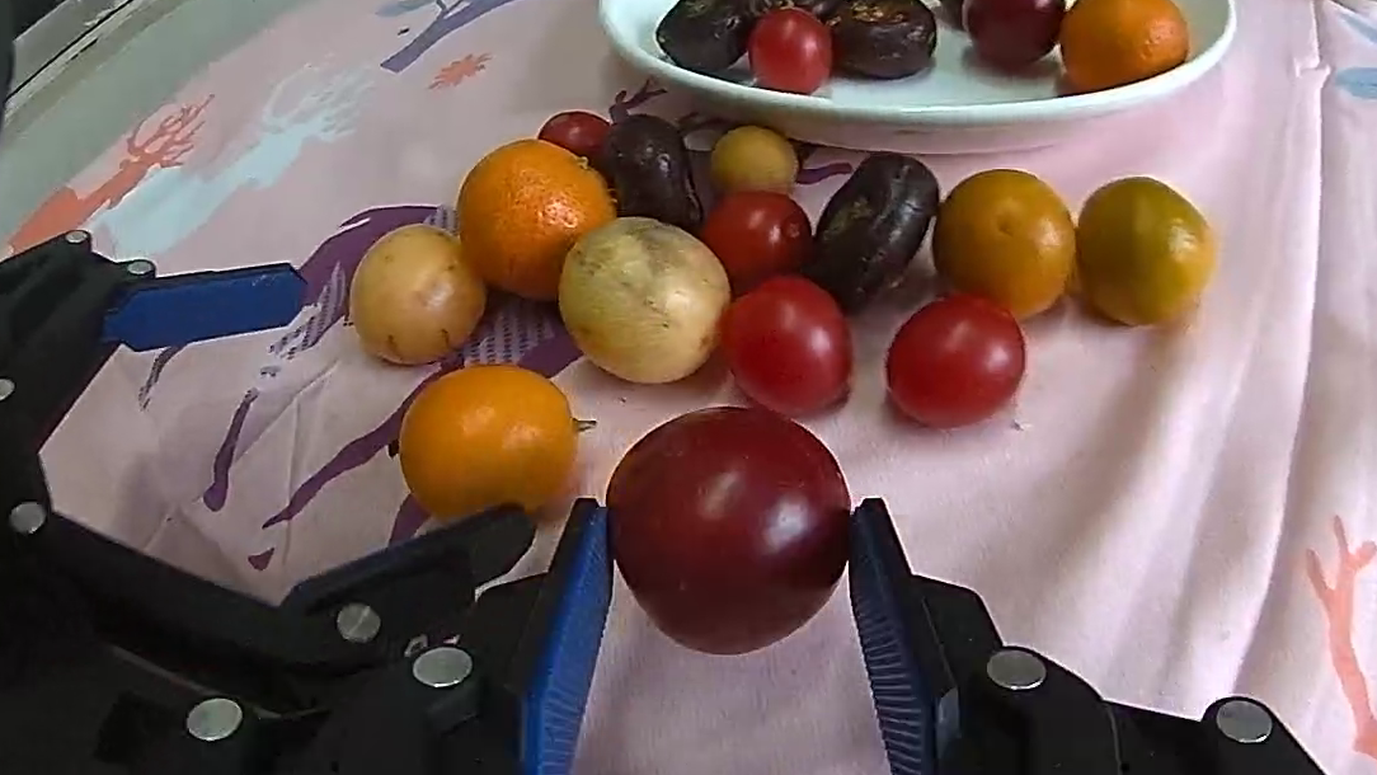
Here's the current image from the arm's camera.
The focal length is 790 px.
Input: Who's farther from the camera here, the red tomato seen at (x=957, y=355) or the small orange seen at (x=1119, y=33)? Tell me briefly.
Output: Looks like the small orange.
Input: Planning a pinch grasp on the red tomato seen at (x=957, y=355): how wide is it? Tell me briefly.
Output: Somewhere near 31 millimetres.
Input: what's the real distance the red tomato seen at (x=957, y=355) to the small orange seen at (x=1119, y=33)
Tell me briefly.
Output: About 135 millimetres apart.
